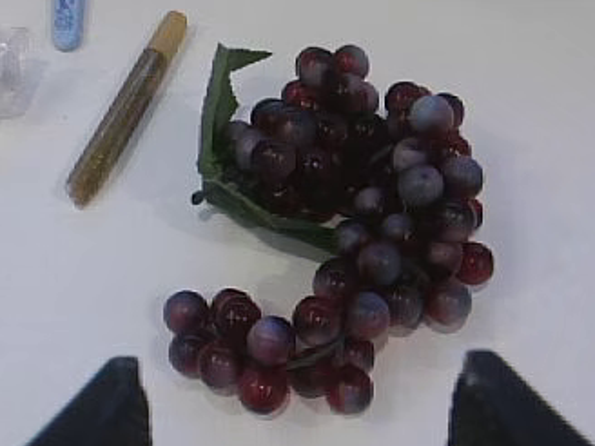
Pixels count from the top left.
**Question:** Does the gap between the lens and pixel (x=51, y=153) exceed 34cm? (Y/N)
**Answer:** Y

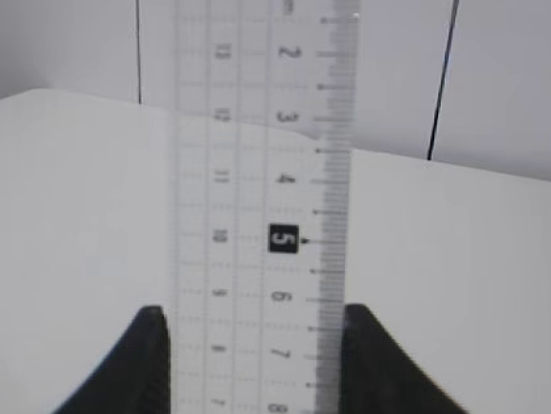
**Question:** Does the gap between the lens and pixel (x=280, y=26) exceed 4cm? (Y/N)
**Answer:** Y

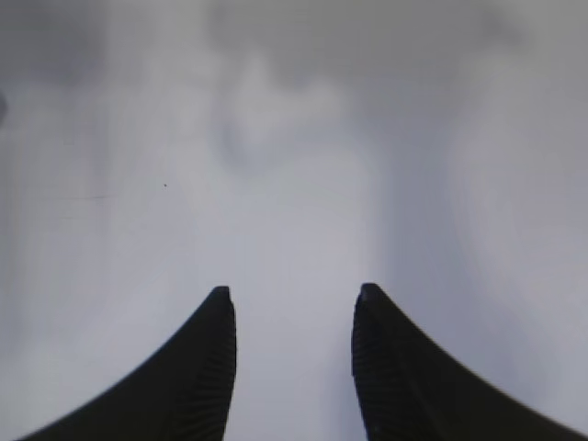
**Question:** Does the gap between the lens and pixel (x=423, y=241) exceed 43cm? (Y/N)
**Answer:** N

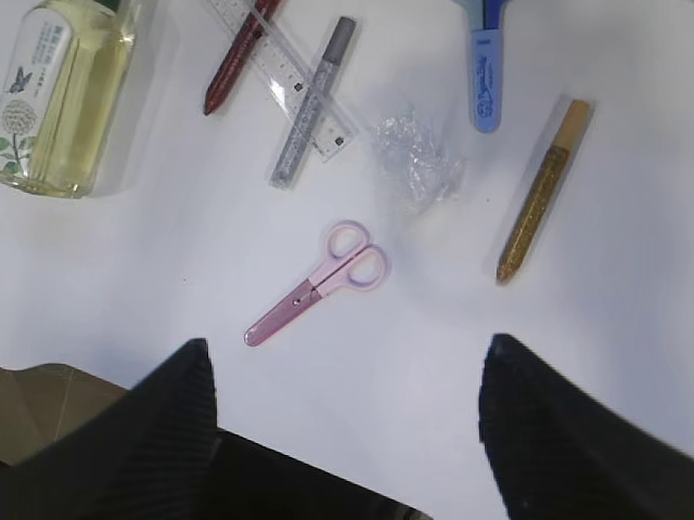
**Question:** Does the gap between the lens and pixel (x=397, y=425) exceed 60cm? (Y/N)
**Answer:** N

